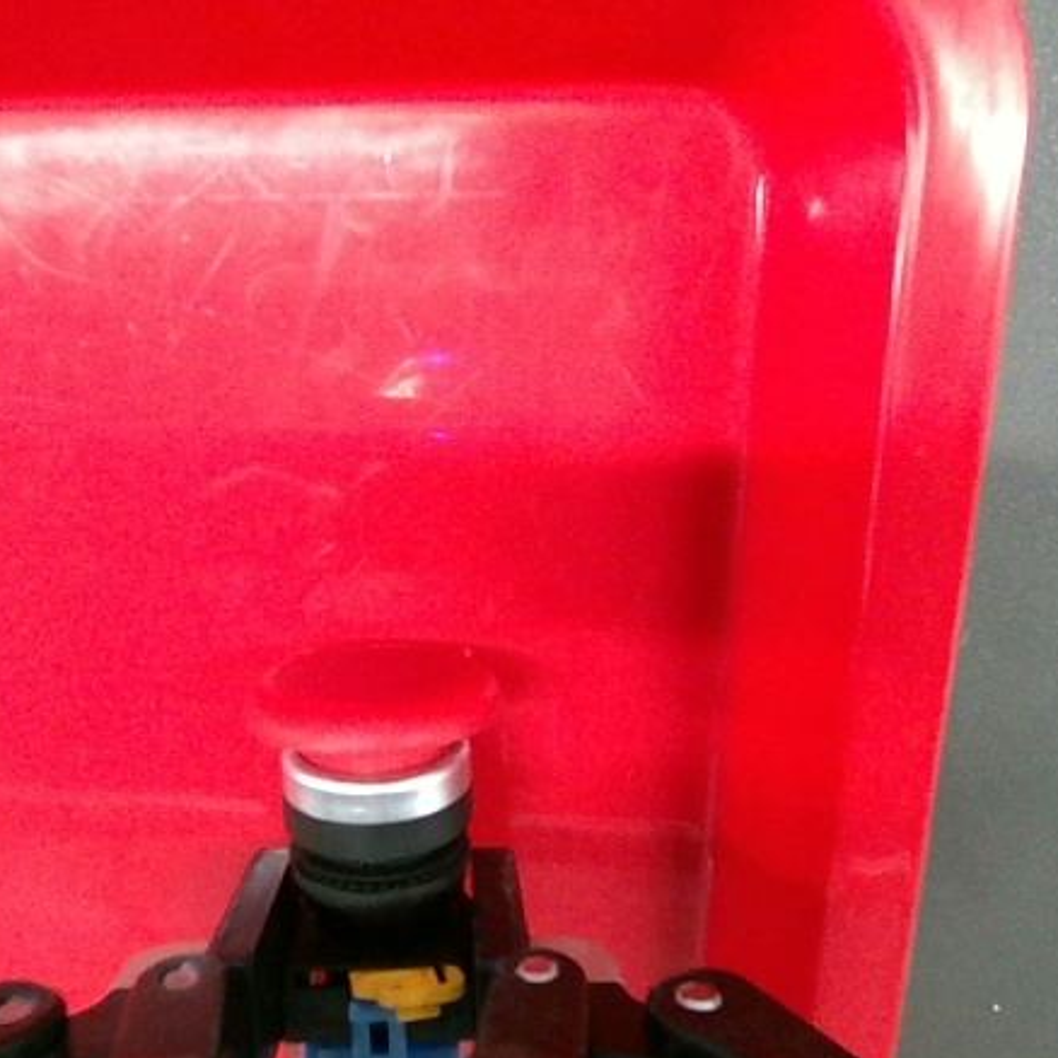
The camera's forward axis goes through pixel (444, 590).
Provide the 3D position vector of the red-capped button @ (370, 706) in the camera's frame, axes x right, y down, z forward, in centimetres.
[-1.1, 1.7, 13.9]
